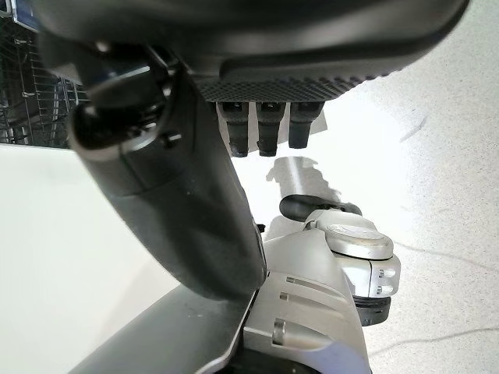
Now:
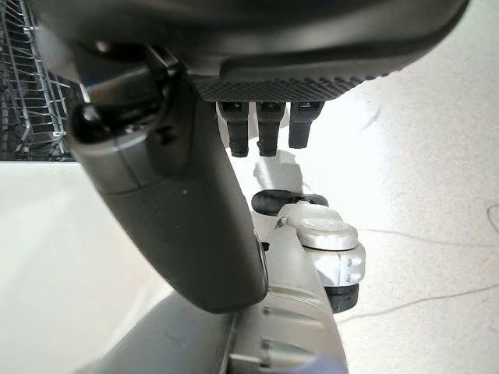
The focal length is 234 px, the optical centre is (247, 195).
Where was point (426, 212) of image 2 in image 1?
[471, 232]
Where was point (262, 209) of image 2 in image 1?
[290, 214]
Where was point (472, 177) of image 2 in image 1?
out of view
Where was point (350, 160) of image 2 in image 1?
[389, 170]
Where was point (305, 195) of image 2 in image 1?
[337, 204]
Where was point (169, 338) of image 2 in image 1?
moved
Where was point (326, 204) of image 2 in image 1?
[359, 213]
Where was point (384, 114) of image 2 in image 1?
[430, 123]
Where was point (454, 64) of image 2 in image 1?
out of view
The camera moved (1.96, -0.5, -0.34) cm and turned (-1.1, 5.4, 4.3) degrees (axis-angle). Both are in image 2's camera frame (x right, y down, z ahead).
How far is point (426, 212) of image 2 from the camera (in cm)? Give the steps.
Match in image 1: (471, 232)
Lens distortion: small
Corrected for the turn = (471, 232) rotated by (1.1, -5.4, -4.3) degrees = (433, 210)
Shift in x = 433 − 426 = 7 px, too small to triangulate
Estimated depth ≈ 59.9 cm
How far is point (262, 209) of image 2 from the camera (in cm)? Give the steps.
Match in image 1: (290, 214)
Lens distortion: small
Corrected for the turn = (290, 214) rotated by (1.1, -5.4, -4.3) degrees = (269, 207)
Shift in x = 269 − 262 = 7 px, too small to triangulate
Estimated depth ≈ 69.6 cm
